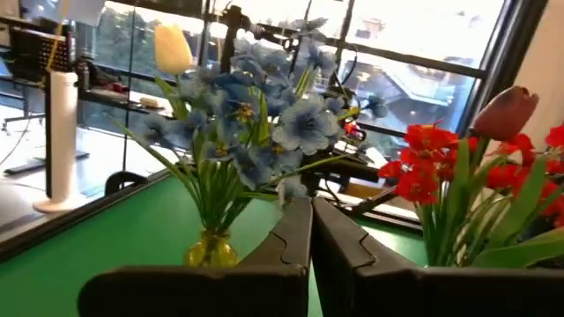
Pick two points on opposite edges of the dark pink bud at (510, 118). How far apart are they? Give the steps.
Actual size ≈ 3.4 cm
Edges: (491, 100), (522, 129)
Size in the image = √((522 - 491)² + (129 - 100)²) = 42 px
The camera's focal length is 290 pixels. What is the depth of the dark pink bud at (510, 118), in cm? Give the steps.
Distance = focal length × actual size / size in the image = 290 × 3.4 / 42 = 23.5 cm
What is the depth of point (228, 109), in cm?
22.3
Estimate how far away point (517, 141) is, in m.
0.25
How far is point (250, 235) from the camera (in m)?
0.60
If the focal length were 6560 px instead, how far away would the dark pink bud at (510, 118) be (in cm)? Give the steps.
Distance = focal length × actual size / size in the image = 6560 × 3.4 / 42 = 531.0 cm
